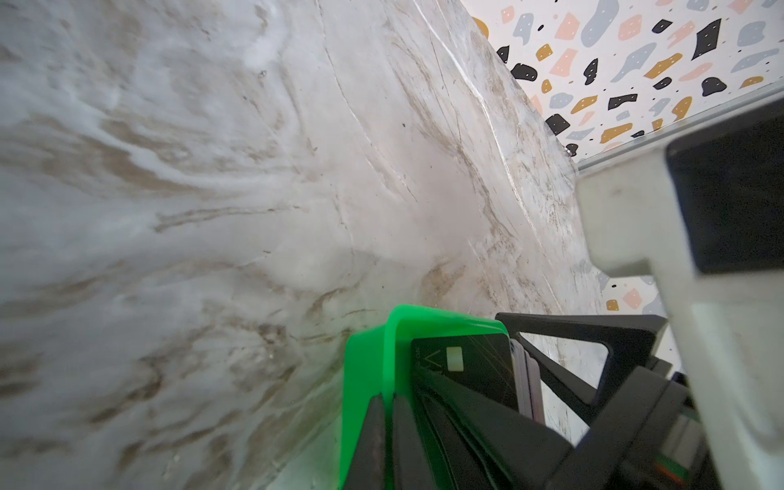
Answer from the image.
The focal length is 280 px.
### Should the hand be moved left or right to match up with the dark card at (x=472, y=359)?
Right.

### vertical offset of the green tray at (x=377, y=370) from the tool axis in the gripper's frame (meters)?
Up: 0.01 m.

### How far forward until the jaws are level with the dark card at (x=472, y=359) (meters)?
Approximately 0.03 m.

